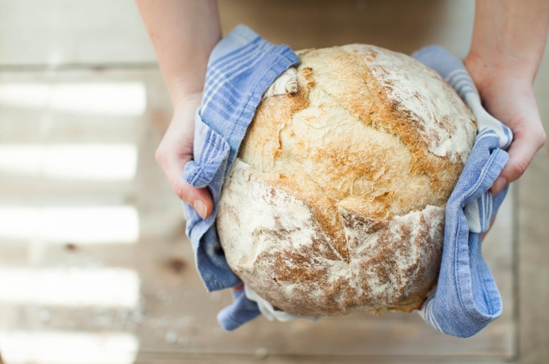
- Hey, how wide's the round bread loaf at (x=346, y=183)? Answer in cm. Round it. Digits only.
= 24
